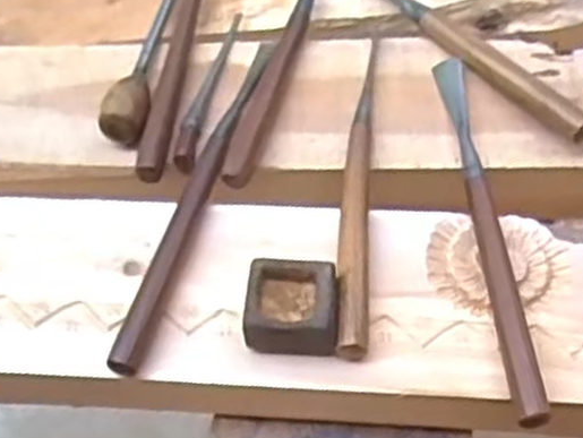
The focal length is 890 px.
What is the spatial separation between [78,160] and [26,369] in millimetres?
147

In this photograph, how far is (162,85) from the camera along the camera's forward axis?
59.8 cm

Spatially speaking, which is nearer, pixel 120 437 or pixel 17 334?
pixel 17 334

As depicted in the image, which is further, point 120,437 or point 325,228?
point 120,437

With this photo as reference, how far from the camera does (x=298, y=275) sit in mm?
491

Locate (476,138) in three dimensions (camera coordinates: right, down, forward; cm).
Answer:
(11.8, -5.1, 56.8)

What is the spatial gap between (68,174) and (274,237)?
14.2 centimetres

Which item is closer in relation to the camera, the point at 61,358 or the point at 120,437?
the point at 61,358

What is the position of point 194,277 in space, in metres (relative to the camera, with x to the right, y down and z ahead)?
(-0.056, 0.034, 0.522)

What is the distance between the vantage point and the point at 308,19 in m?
0.643

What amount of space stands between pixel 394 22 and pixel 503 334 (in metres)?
0.272

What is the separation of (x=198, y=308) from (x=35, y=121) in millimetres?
186

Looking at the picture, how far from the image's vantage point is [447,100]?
0.579 meters

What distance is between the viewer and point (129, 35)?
0.664 m

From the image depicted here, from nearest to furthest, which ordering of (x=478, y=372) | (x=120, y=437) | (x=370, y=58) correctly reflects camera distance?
1. (x=478, y=372)
2. (x=370, y=58)
3. (x=120, y=437)

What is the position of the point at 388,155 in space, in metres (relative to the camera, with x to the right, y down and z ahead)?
(0.061, -0.039, 0.561)

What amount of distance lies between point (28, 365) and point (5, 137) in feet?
0.561

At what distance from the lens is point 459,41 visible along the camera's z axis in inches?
23.40

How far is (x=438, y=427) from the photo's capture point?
0.508m

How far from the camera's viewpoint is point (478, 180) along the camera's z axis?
53.0cm

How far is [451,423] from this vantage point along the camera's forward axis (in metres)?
0.508

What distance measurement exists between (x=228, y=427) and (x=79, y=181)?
17.9cm

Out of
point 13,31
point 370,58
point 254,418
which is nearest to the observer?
point 254,418
